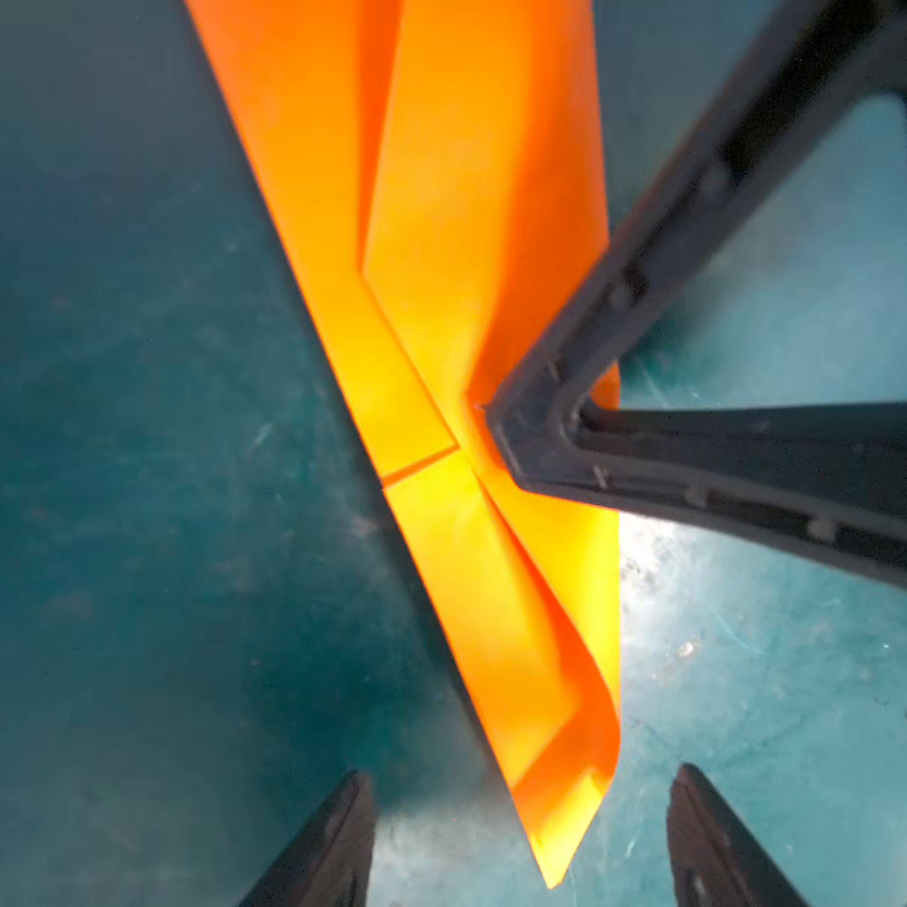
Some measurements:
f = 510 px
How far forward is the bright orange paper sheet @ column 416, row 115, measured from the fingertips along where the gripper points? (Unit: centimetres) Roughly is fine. About 4 centimetres
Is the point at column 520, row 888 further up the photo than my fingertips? No
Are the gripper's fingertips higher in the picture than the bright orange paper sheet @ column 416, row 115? No
